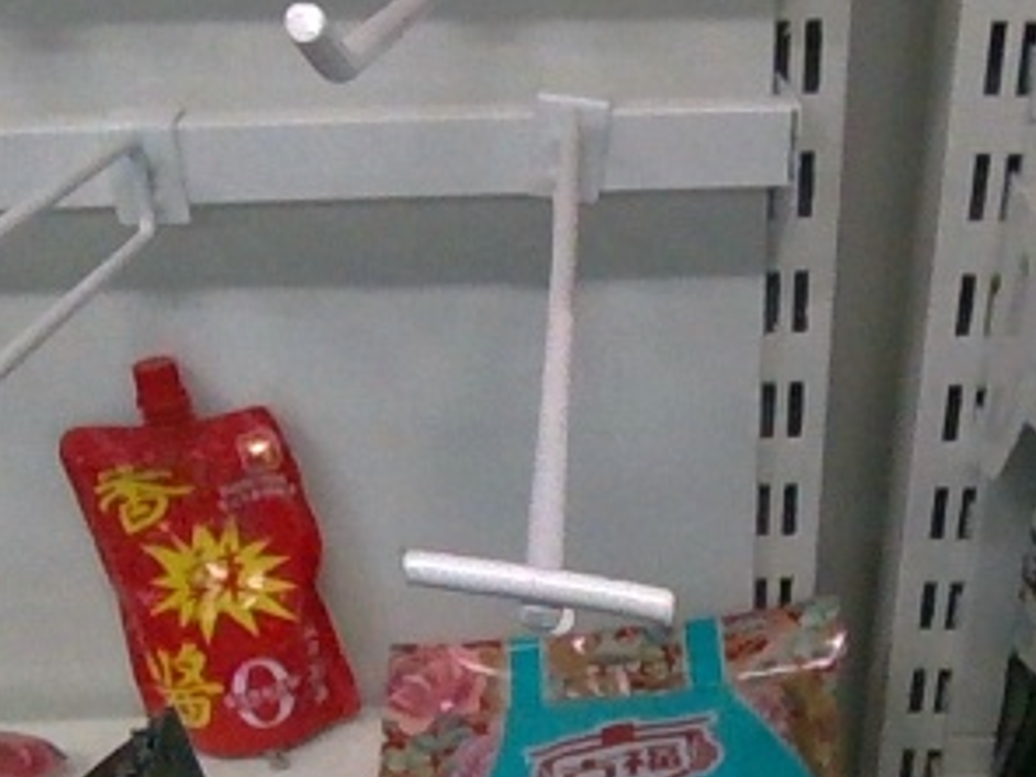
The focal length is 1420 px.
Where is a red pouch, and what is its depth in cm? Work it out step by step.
Position in the image: (197, 505)
Edges: (115, 588), (314, 521)
Apparent span = sqrt((314 - 115)**2 + (588 - 521)**2) = 210 px
Real span ~ 8.6 cm
Distance from the camera = focal length * real span / apparent span = 1420 * 8.6 / 210 = 58.2 cm
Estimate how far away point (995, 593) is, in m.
0.64
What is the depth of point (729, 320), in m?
0.56
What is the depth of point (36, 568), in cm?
59.4
